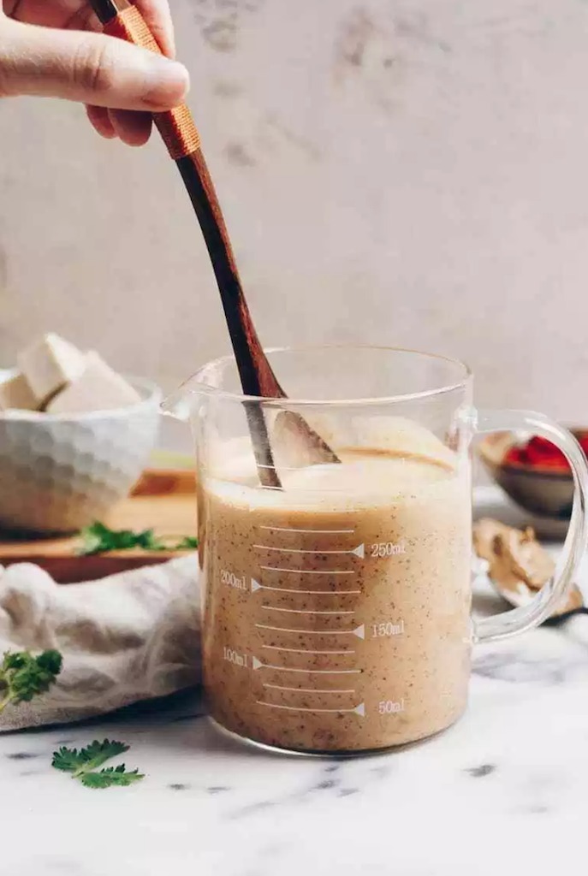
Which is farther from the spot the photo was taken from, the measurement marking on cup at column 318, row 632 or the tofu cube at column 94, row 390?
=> The tofu cube
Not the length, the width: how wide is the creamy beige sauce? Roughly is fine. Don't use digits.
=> Eight centimetres
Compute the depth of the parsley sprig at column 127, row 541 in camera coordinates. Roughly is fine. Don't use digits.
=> Sixty centimetres
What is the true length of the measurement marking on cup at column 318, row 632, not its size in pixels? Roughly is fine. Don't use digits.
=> Three centimetres
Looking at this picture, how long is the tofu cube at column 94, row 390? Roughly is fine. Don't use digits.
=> Three centimetres
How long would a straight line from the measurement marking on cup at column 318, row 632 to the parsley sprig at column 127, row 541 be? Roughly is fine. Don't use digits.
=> Fourteen centimetres
